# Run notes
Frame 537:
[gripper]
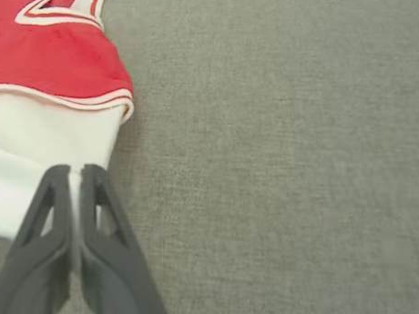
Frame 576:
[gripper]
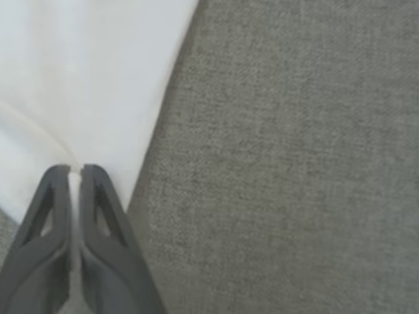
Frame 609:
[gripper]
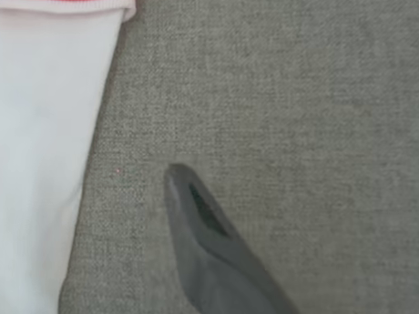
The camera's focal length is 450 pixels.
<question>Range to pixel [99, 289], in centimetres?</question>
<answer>around 12.3 cm</answer>
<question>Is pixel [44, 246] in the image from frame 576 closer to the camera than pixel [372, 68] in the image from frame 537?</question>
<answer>yep</answer>
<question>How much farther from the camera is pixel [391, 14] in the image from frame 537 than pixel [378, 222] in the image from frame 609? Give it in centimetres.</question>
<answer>15.9 cm</answer>
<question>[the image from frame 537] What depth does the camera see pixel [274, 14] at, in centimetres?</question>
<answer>around 28.2 cm</answer>
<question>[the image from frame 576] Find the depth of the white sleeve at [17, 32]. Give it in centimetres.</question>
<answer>around 11.5 cm</answer>
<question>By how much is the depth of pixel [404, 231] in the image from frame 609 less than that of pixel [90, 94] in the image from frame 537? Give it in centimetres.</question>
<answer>6.6 cm</answer>
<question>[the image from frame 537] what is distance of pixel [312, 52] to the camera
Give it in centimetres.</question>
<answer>around 25.0 cm</answer>
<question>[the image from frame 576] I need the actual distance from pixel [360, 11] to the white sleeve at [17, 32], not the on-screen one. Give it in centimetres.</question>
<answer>around 9.1 cm</answer>
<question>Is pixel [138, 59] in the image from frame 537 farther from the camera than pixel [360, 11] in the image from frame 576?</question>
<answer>yep</answer>
